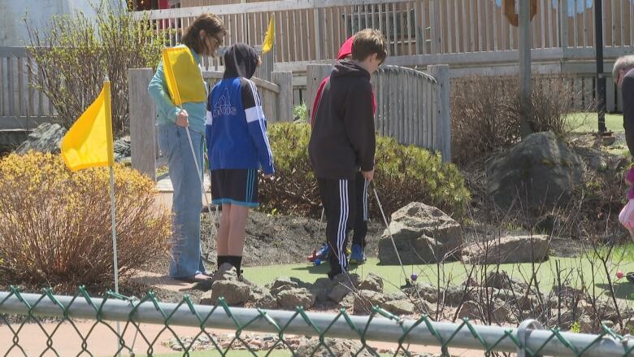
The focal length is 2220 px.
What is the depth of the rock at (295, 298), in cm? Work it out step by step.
Edges: (276, 299), (314, 297)
True span ≈ 24.2 cm
Apparent span = √((314 − 276)² + (299 − 297)²) = 38 px
Distance from the camera = focal length × true span / apparent span = 2220 × 24.2 / 38 = 1413.8 cm
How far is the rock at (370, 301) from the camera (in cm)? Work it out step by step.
Edges: (353, 300), (386, 300)
True span ≈ 19.1 cm
Apparent span = 386 − 353 = 33 px
Distance from the camera = focal length × true span / apparent span = 2220 × 19.1 / 33 = 1284.9 cm
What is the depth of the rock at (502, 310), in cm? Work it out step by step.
Edges: (499, 298), (499, 323)
True span ≈ 13.0 cm
Apparent span = 323 − 298 = 25 px
Distance from the camera = focal length × true span / apparent span = 2220 × 13.0 / 25 = 1154.4 cm
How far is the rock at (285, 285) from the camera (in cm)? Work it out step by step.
Edges: (270, 293), (297, 283)
True span ≈ 19.1 cm
Apparent span = √((297 − 270)² + (293 − 283)²) = 29 px
Distance from the camera = focal length × true span / apparent span = 2220 × 19.1 / 29 = 1462.1 cm
